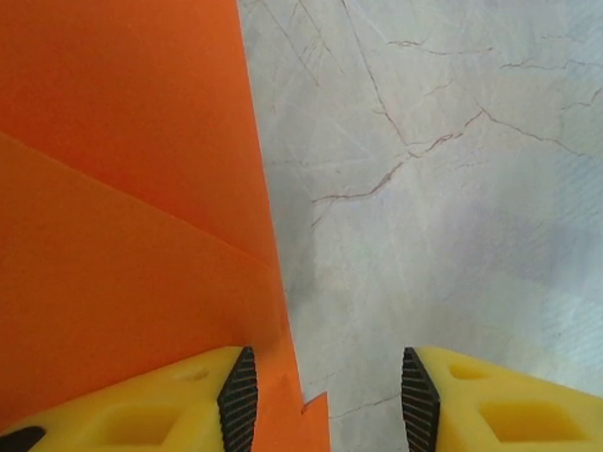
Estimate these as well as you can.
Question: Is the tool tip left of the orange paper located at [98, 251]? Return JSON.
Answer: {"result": false}

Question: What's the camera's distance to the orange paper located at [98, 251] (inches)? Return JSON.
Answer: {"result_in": 2.8}

